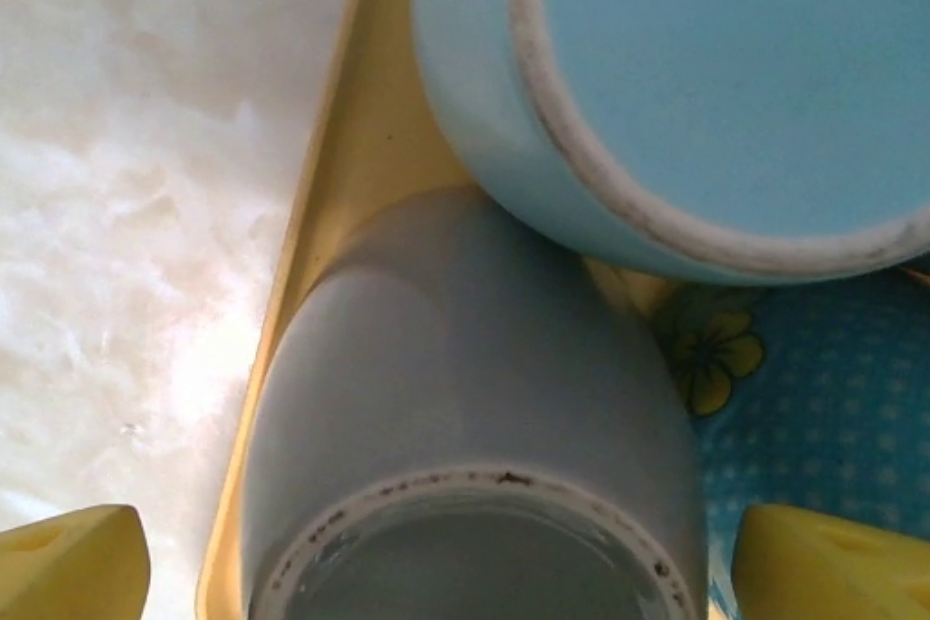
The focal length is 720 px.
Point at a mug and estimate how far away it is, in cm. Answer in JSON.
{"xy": [475, 517], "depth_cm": 7.6}
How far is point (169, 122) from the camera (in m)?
0.17
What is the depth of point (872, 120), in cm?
6.4
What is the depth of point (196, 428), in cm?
19.1
